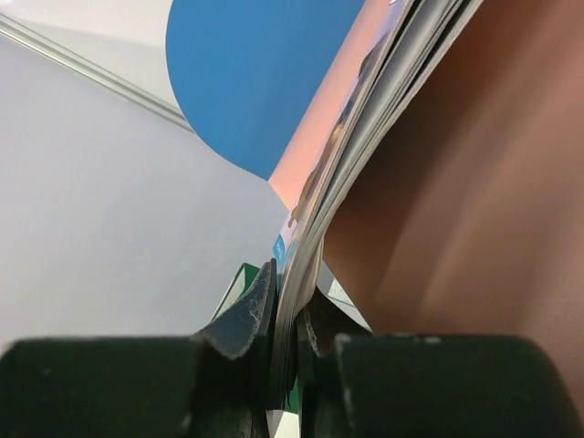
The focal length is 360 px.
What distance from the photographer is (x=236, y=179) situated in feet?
2.954

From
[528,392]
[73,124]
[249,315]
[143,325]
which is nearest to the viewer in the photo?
[528,392]

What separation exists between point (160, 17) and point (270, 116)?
0.423m

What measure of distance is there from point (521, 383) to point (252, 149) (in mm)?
306

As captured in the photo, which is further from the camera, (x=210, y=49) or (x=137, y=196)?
(x=137, y=196)

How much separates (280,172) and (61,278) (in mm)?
675

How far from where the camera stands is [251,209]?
916 millimetres

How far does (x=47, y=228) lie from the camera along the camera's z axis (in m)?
0.748

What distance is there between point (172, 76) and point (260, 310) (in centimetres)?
25.5

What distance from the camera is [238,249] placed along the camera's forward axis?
35.64 inches

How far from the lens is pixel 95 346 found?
3.3 centimetres

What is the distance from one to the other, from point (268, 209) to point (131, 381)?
2.960ft

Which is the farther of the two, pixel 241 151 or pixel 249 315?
pixel 241 151

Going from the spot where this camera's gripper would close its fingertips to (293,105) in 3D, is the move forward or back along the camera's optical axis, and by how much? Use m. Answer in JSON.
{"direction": "forward", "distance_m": 0.165}

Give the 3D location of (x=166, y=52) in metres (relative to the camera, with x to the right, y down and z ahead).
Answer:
(-0.098, -0.132, 0.279)

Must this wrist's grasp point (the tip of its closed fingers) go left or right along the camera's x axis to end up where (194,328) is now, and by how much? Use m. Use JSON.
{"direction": "left", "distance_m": 0.020}

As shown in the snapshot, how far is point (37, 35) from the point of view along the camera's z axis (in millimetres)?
723

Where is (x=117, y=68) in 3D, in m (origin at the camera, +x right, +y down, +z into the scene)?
(-0.372, -0.324, 0.759)

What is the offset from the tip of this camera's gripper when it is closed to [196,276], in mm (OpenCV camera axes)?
(-226, 118, 718)

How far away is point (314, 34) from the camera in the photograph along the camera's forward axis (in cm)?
29.8

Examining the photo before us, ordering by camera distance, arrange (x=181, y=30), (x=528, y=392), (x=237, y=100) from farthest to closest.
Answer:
1. (x=237, y=100)
2. (x=181, y=30)
3. (x=528, y=392)

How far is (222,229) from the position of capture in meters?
0.888

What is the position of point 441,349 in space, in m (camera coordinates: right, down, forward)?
(0.014, 0.012, 0.033)

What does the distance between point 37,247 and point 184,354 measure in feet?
2.869

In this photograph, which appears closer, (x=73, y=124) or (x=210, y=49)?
(x=210, y=49)

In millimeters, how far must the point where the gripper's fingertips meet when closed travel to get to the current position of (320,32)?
235

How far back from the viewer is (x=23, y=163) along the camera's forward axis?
73.0 centimetres
